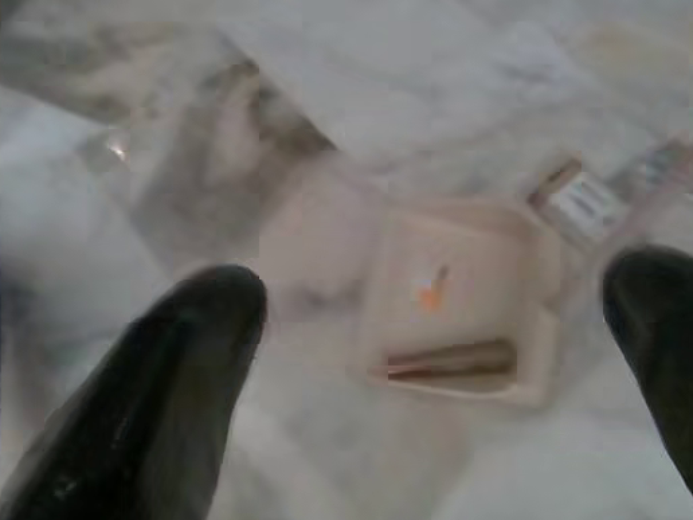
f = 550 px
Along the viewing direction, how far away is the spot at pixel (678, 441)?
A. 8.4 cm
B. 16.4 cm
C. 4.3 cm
A
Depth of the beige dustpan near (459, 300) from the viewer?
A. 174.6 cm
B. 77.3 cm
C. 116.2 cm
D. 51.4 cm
B
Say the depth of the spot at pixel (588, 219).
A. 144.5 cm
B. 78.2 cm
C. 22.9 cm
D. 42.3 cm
B
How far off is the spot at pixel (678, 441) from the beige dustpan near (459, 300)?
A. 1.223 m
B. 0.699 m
B
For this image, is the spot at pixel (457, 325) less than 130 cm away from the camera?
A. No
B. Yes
B
